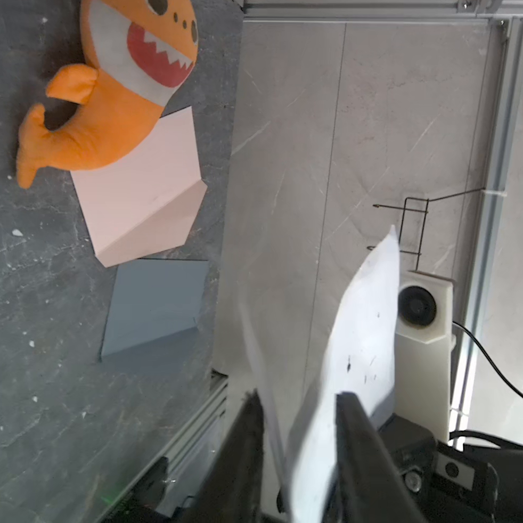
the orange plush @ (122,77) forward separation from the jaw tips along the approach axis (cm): 28.8
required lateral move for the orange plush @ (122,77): left
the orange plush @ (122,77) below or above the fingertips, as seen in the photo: above
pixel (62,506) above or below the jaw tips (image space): below
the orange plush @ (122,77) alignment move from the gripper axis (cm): left 16.5; up 4.7
